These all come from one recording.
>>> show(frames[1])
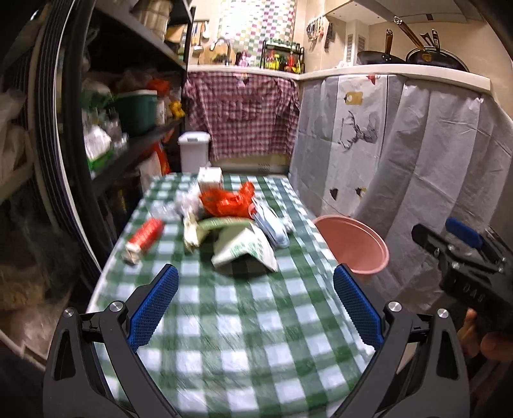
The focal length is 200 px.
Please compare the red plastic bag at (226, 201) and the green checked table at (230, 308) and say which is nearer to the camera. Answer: green checked table
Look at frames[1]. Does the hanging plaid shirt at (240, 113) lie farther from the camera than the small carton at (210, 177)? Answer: Yes
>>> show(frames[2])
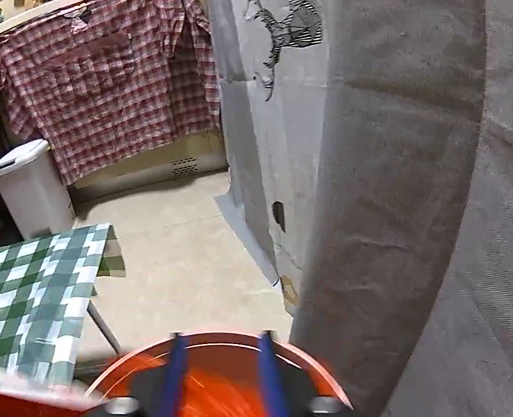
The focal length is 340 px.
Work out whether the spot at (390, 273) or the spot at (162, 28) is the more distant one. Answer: spot at (162, 28)
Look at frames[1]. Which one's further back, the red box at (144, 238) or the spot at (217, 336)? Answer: red box at (144, 238)
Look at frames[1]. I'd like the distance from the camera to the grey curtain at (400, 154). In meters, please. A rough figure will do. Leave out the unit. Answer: 0.48
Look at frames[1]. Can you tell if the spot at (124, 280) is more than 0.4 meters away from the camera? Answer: No
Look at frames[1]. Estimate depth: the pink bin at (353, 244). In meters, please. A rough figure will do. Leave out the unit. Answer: 0.61
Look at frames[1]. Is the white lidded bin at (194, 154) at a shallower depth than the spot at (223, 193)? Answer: No
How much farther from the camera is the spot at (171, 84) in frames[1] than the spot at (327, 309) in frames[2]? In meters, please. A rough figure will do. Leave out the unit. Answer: 0.75
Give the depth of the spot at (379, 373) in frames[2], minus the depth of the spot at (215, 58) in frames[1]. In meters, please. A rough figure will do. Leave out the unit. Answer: -1.02
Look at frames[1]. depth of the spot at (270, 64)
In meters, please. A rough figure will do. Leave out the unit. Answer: 1.46
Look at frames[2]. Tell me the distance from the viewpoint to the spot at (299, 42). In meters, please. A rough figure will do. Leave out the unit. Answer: 0.35
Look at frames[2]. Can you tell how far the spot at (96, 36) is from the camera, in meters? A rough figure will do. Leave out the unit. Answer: 0.94
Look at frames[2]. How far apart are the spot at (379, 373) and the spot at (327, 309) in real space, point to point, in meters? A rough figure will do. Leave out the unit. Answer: 0.09
